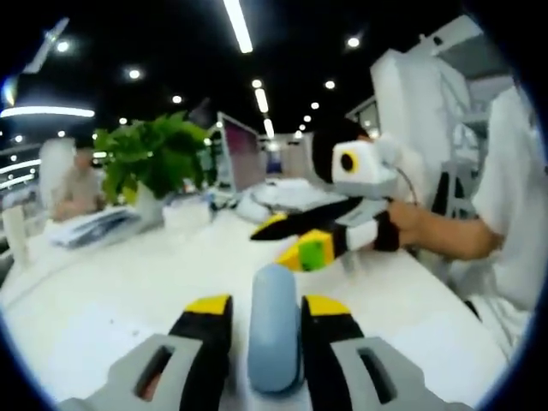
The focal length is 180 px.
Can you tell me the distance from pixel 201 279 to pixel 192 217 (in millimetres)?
193

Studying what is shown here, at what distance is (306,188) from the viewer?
2.381 feet

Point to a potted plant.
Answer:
[154,158]

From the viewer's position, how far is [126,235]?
28.7 cm

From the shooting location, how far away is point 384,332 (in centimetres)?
8.8

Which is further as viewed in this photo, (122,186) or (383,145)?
(122,186)

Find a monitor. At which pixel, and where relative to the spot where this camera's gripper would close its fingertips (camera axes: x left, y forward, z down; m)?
[241, 149], offset (0.098, 0.399, -0.238)

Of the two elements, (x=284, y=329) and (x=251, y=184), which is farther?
(x=251, y=184)

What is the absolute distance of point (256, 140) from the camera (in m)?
0.720

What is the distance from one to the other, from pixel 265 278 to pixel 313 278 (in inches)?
4.03

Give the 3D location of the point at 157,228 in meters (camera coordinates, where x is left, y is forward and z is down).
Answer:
(0.252, 0.337, 0.036)

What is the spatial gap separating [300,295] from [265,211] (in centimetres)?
21.6

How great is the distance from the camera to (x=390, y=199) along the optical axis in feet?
0.577

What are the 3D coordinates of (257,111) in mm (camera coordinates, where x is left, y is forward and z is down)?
(502, 4830, -2965)

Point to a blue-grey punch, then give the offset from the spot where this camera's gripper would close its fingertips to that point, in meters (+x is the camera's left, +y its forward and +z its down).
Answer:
[274,329], offset (-0.003, -0.063, -0.004)

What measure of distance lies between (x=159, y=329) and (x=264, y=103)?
5126 mm

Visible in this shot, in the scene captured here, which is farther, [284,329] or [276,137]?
[276,137]

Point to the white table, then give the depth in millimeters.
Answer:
[128,283], 144 millimeters

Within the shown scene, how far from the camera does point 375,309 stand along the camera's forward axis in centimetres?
11.2

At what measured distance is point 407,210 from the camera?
174 millimetres

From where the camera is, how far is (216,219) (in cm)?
38.9
